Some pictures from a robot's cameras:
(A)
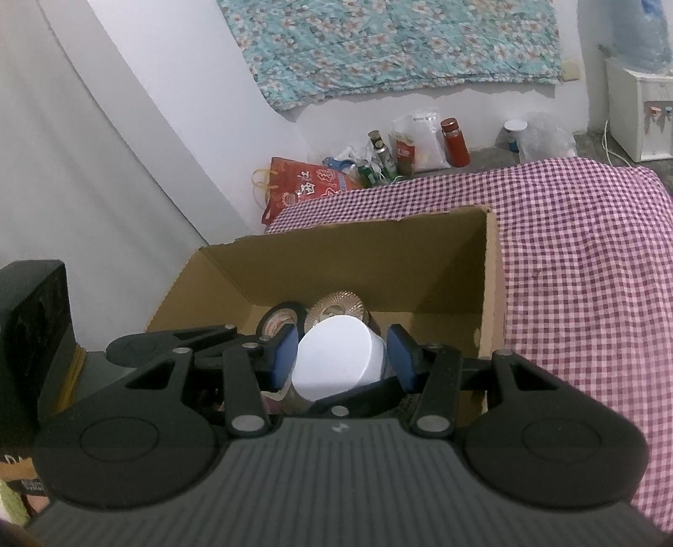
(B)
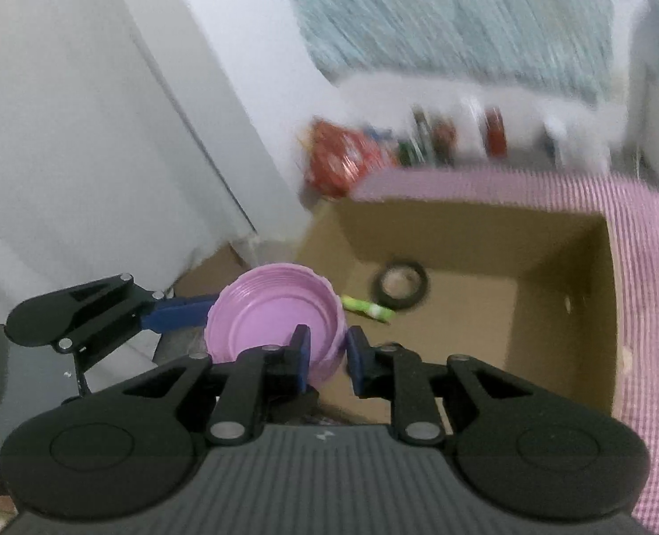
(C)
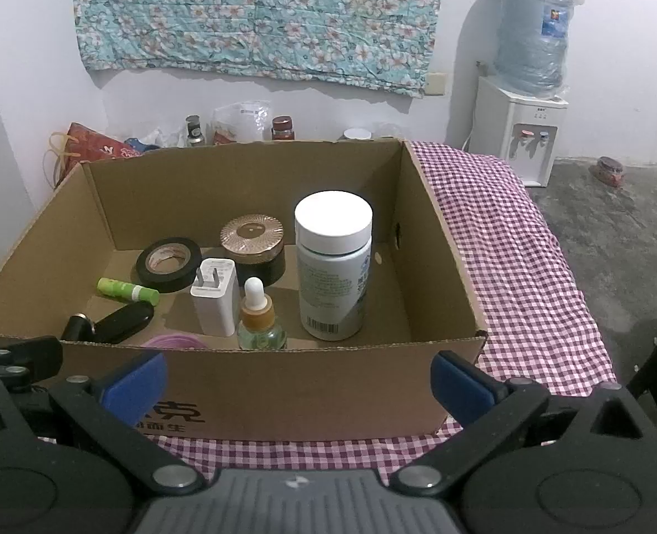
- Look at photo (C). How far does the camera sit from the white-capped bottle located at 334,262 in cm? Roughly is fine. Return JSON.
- {"result_cm": 27}
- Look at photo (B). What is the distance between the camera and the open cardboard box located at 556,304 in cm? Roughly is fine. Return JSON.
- {"result_cm": 32}
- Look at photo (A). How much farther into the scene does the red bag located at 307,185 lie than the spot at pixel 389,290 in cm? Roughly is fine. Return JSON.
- {"result_cm": 81}
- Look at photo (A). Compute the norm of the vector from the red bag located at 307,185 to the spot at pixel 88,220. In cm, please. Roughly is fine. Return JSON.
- {"result_cm": 82}
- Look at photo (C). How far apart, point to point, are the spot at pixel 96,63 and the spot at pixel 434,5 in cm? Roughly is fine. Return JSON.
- {"result_cm": 116}
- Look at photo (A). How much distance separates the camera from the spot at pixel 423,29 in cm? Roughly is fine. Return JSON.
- {"result_cm": 88}
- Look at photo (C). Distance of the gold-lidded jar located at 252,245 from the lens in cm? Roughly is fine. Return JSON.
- {"result_cm": 34}
